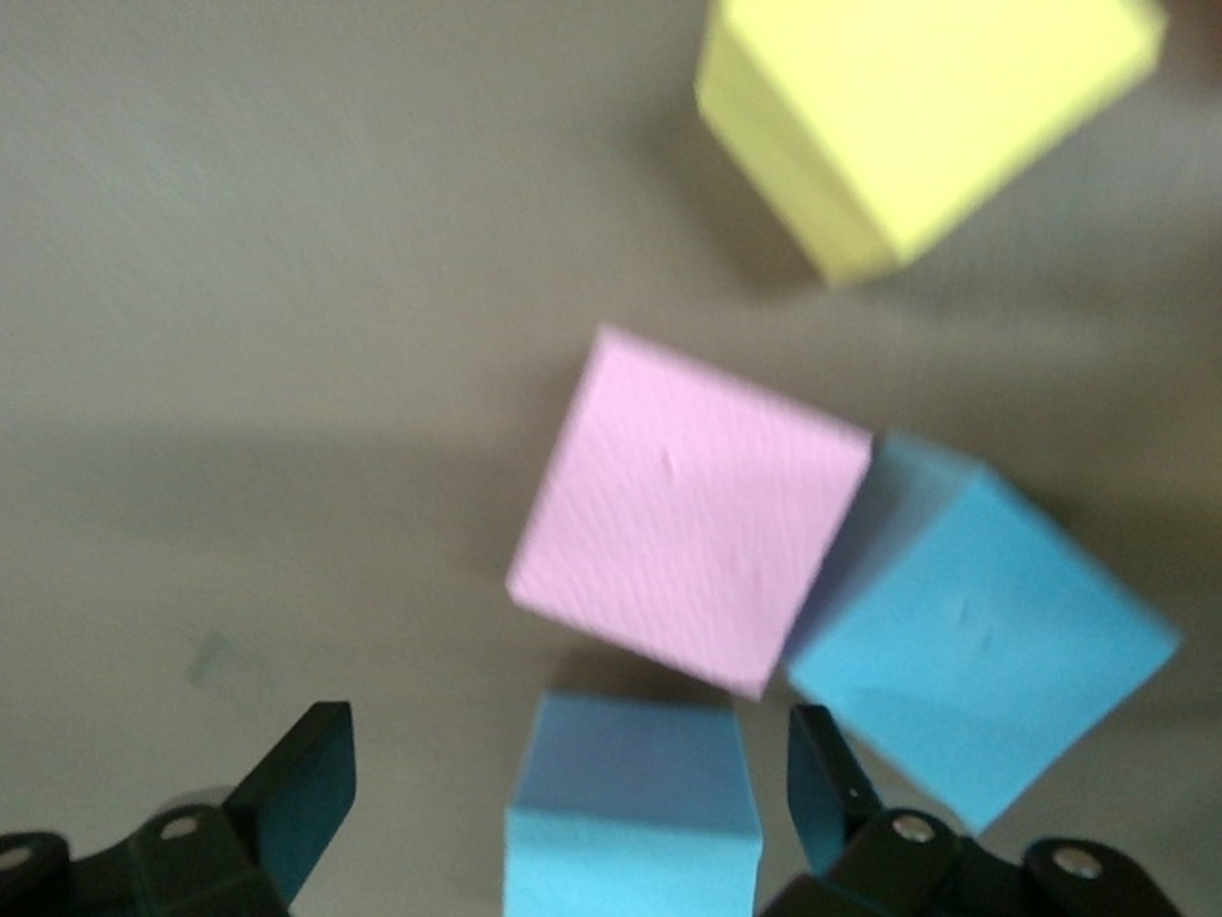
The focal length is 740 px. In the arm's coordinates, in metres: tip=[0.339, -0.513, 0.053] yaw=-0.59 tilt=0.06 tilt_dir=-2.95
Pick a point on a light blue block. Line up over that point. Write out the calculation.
Light blue block: pixel (631, 810)
Spot straight below the gripper: (591, 644)
Error right in the picture ≈ 0.012 m
Error up in the picture ≈ -0.023 m
Picture right, in the arm's axes = (cos(yaw), sin(yaw)) = (cos(-0.59), sin(-0.59)) = (0.831, -0.556)
Picture up, in the arm's axes = (-sin(yaw), cos(yaw)) = (0.556, 0.831)
Move = error right * picture right + error up * picture up = 0.012 * (0.831, -0.556) + (-0.023) * (0.556, 0.831) = (-0.003, -0.026) m
New position = tip + move = (0.339, -0.513) + (-0.003, -0.026) = (0.336, -0.539) m
Distance to move = sqrt((-0.003)^2 + (-0.026)^2) = 0.026 m
Already lined up (within 0.02 m)? 0.026 >= 0.02, so no
